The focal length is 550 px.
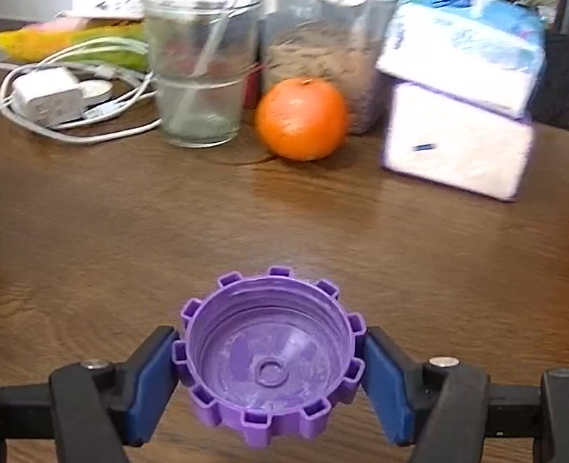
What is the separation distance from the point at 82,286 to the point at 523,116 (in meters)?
0.294

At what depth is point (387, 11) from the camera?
0.366 metres

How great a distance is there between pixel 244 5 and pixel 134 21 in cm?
17.6

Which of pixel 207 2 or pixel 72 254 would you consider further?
pixel 207 2

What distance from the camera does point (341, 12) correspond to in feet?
1.239

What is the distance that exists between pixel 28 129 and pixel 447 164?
31.3cm

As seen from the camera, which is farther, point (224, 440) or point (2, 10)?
point (2, 10)

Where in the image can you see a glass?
[200,69]

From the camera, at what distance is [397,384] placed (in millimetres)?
111

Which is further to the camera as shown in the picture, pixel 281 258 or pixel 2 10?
pixel 2 10

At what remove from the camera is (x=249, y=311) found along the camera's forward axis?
153mm

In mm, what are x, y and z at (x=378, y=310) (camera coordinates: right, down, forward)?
(47, 40, 270)

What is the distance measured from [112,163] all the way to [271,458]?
249 mm

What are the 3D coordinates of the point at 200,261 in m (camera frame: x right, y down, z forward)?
(-0.045, 0.016, 0.292)

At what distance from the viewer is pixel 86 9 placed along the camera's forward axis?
0.472 meters

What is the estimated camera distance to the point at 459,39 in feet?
1.065

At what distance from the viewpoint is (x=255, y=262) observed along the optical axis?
0.295 metres

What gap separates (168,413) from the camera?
0.209 meters
